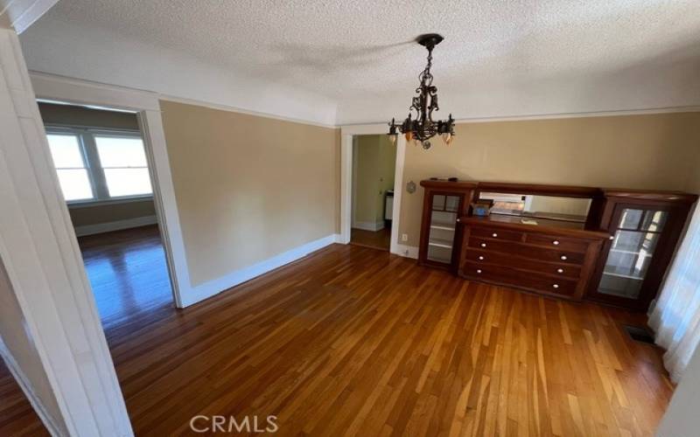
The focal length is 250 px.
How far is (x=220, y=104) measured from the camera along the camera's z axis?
2660 mm

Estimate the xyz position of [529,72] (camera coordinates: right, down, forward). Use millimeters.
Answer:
(1851, -1500, 2539)

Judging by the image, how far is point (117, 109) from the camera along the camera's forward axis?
2047 millimetres

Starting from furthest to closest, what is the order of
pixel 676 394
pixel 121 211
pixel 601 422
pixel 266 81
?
pixel 121 211 → pixel 266 81 → pixel 601 422 → pixel 676 394

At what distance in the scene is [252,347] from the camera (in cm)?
213

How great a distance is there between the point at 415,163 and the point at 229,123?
259 cm

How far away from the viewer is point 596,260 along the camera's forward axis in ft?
8.94

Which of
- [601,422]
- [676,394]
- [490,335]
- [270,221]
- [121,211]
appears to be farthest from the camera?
[121,211]

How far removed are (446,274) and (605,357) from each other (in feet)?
5.49

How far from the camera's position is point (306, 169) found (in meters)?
3.90

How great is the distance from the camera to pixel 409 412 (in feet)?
5.29

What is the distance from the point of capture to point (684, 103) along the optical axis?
245 cm

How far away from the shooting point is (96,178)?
531 centimetres

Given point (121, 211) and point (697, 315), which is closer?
point (697, 315)

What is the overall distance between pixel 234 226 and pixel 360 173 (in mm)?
3106

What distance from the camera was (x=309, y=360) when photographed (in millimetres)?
2004

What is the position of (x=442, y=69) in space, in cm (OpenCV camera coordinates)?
(93, -150, 248)

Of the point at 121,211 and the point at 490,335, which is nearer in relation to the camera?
the point at 490,335

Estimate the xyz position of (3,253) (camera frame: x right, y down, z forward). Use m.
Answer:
(-1.15, 0.12, 0.82)

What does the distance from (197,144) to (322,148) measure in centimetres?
199

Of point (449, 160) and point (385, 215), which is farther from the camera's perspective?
point (385, 215)

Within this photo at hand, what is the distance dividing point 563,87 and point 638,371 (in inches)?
112

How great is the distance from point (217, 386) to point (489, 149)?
3891 mm
